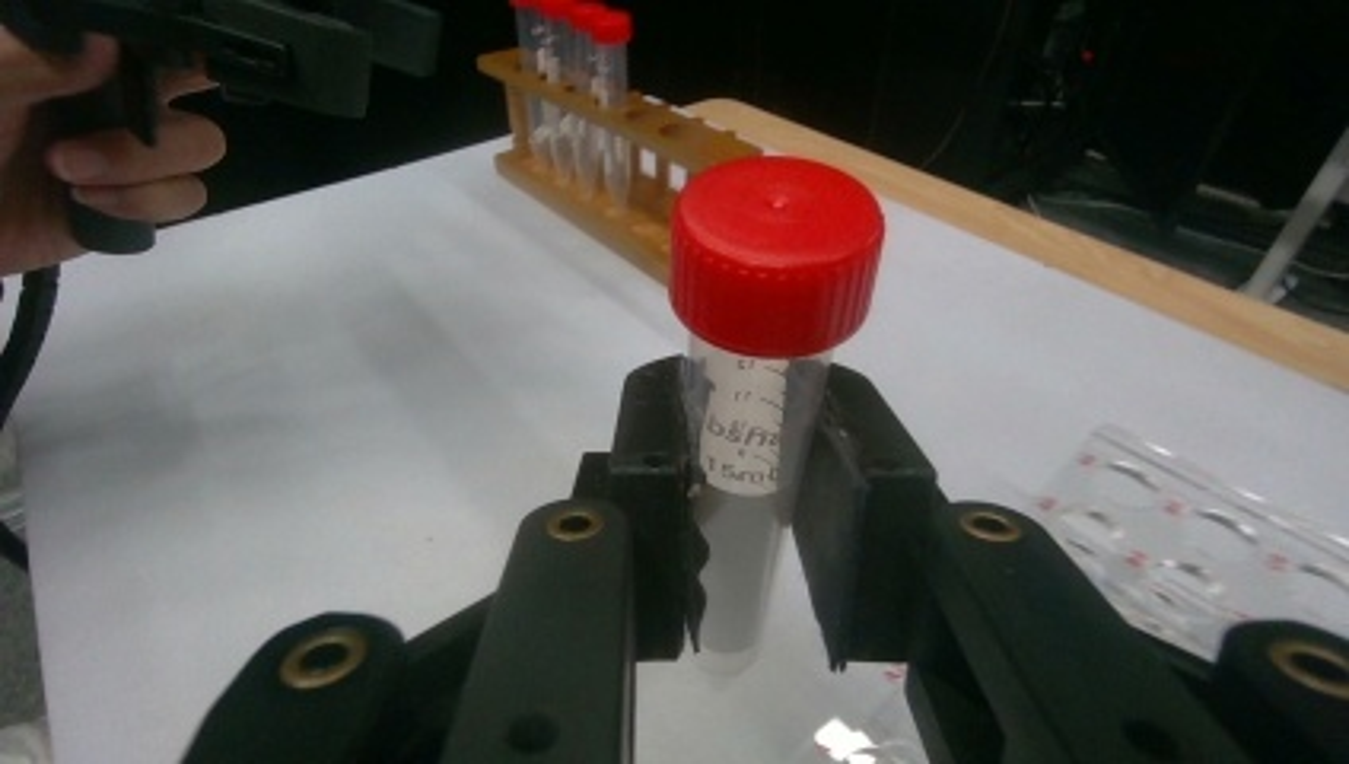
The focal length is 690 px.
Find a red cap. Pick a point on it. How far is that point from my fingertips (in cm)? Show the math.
Where the fingertips would meet: at (728, 421), depth ≈ 11.2 cm
Red cap: at (781, 224), depth ≈ 6.0 cm
Forward = object depth - fingertip depth = 6.0 - 11.2 = -5.2 cm
Right of the fingertips ≈ 0.0 cm
Down from the fingertips ≈ -2.0 cm
Straight-line distance = sqrt(forward^2 + right^2 + down^2) = sqrt((-5.2)^2 + 0.0^2 + (-2.0)^2) = 5.6 cm
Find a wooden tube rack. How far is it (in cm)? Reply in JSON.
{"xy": [672, 138], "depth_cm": 37.1}
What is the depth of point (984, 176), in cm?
157.8
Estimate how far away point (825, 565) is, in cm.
8.4
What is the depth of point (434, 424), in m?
0.318
